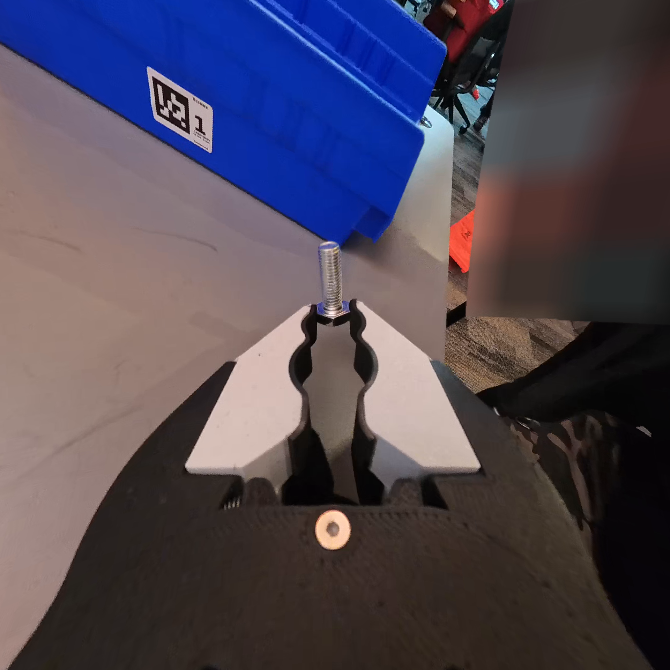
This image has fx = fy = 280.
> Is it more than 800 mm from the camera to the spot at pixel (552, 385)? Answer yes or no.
no
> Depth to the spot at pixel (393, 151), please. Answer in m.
0.158 m
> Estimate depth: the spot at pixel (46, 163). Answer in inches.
6.3 in
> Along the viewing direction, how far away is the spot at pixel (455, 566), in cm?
4.5 cm
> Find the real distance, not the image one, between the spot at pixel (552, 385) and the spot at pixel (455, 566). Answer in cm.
35.8 cm
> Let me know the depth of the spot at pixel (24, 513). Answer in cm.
10.2 cm
